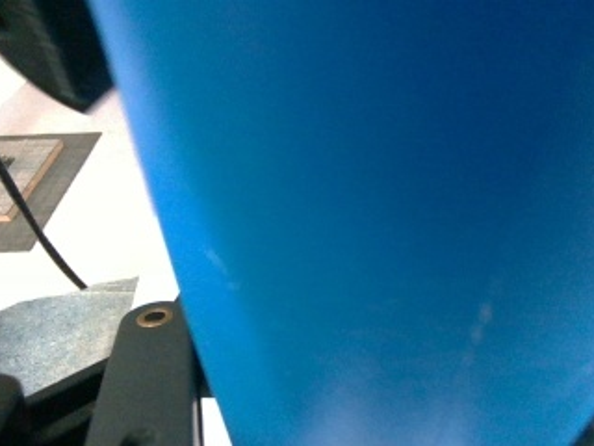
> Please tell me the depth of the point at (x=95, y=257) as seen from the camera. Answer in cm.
115.1 centimetres
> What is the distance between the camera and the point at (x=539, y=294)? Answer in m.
0.049 metres
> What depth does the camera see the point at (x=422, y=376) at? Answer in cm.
5.9 centimetres
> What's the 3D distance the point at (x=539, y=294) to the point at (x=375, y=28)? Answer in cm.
3.8 centimetres
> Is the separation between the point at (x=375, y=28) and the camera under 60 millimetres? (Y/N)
Y
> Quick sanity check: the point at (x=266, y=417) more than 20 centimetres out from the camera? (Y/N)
N
